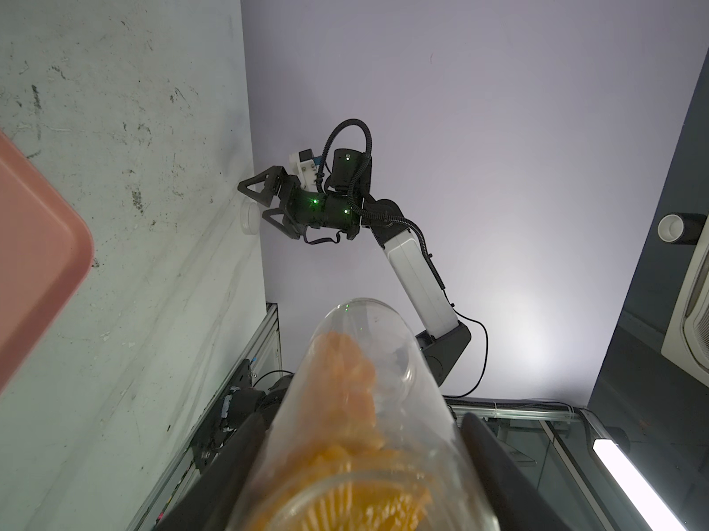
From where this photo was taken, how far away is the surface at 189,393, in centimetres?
45.9
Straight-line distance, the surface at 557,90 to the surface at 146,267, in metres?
0.819
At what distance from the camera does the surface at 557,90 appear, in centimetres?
62.8
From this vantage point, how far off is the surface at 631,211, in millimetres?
695
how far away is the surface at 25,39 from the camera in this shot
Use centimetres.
22.9
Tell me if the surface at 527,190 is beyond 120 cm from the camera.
No
